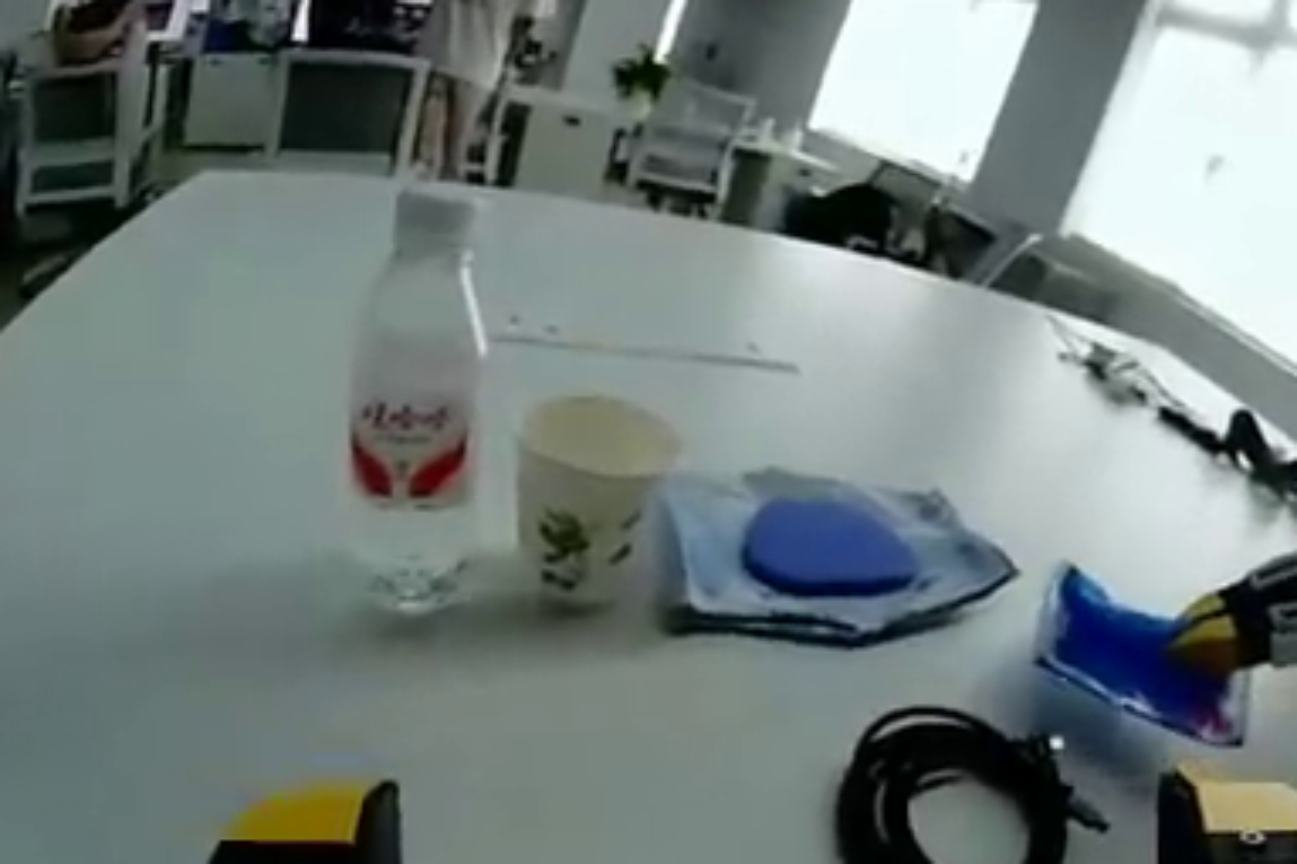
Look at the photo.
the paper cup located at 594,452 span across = 5.5 cm
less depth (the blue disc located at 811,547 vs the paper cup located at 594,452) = the paper cup
